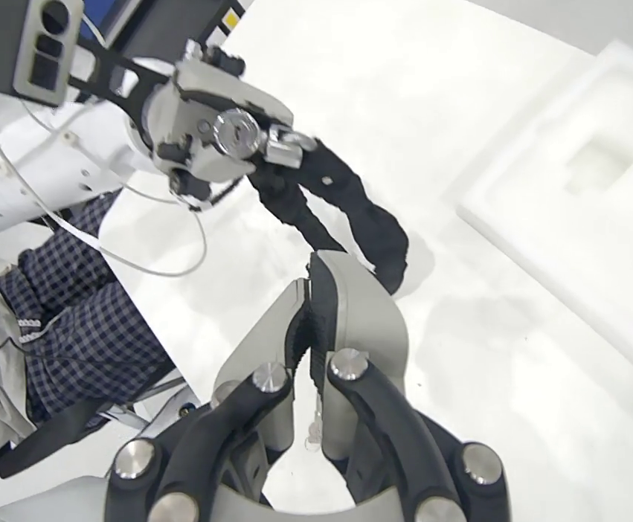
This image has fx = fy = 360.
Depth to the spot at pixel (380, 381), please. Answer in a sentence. From where the picture was taken, the spot at pixel (380, 381) is about 8.0 centimetres away.
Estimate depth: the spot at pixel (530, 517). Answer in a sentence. The camera's distance to the spot at pixel (530, 517) comes out to 29.9 centimetres.
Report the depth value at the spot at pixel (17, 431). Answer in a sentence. Looking through the camera, the spot at pixel (17, 431) is about 64.2 centimetres away.
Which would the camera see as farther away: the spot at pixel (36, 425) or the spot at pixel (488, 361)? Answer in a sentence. Of the pair the spot at pixel (36, 425) and the spot at pixel (488, 361), the one farther out is the spot at pixel (36, 425).
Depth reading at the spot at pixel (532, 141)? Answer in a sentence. The spot at pixel (532, 141) sits 32.3 centimetres from the camera.
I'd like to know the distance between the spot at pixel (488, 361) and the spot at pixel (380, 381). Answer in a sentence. The spot at pixel (488, 361) and the spot at pixel (380, 381) sit about 31.1 centimetres from each other.
